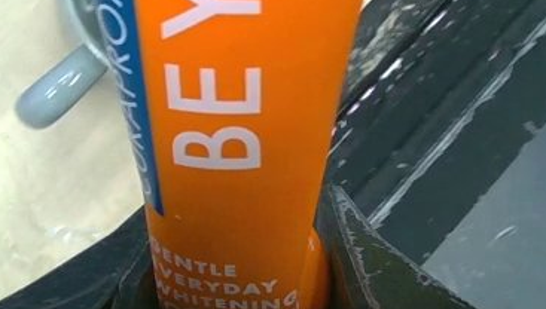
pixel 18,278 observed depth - 37.3 centimeters.
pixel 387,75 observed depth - 41.5 centimeters.
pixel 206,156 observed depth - 7.1 centimeters.
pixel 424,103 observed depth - 42.2 centimeters.
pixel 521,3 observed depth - 43.2 centimeters.
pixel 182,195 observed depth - 7.7 centimeters.
